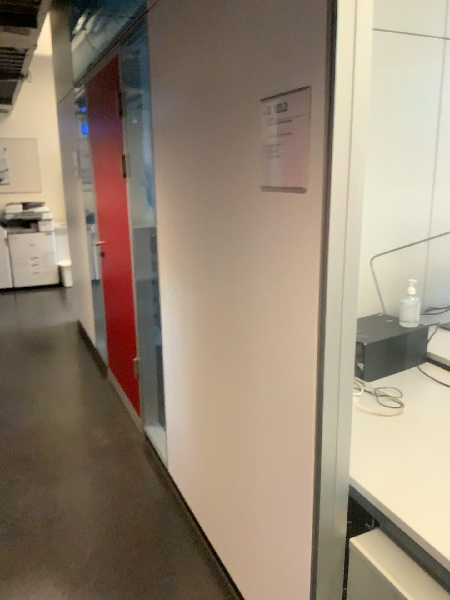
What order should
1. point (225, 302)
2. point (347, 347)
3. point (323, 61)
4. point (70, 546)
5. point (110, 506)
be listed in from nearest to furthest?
point (323, 61) < point (347, 347) < point (225, 302) < point (70, 546) < point (110, 506)

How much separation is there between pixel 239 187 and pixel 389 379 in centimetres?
105

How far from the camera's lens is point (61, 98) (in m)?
3.92

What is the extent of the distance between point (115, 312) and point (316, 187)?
2.25 metres

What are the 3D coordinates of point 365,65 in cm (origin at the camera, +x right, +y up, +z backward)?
(30, 48, -105)

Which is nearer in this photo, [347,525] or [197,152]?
[347,525]

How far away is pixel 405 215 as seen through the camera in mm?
2676

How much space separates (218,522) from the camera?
1881 millimetres

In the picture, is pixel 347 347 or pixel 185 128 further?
pixel 185 128

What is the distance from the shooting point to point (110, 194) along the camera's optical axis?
9.44ft

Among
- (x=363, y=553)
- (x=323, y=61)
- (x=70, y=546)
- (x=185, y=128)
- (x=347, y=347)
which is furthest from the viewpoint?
(x=70, y=546)

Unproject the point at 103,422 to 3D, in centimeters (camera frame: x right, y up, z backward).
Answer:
(-76, -81, -319)

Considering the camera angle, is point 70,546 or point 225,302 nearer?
point 225,302

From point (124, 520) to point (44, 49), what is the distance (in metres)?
2.93

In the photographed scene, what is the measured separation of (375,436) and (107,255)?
2.03 meters

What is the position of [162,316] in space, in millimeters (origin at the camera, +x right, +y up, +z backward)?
(-275, -102, -2227)

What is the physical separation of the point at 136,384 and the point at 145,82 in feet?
5.58

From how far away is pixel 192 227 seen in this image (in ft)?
5.83

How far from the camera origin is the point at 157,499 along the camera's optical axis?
2.42 metres

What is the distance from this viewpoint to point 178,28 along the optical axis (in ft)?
5.54

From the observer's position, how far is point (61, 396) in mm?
3559

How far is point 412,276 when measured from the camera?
103 inches

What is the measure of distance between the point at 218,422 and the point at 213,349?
0.26m
